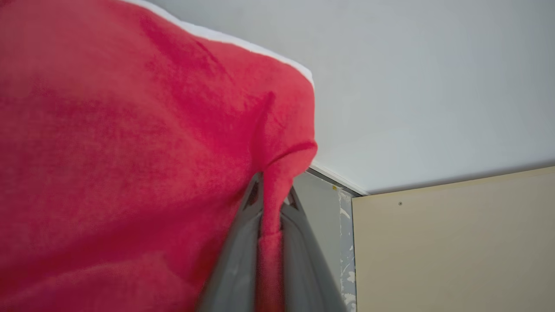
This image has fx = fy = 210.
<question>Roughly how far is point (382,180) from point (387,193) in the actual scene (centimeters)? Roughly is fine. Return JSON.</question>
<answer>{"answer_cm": 12}</answer>
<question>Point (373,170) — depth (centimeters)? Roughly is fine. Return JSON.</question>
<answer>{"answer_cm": 70}</answer>
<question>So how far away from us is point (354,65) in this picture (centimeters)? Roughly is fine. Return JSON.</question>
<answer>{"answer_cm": 37}</answer>
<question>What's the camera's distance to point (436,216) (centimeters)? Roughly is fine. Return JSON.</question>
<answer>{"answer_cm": 60}</answer>
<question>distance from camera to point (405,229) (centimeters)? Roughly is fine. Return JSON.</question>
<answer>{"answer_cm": 65}</answer>
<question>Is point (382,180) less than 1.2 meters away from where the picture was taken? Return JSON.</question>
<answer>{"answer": true}</answer>
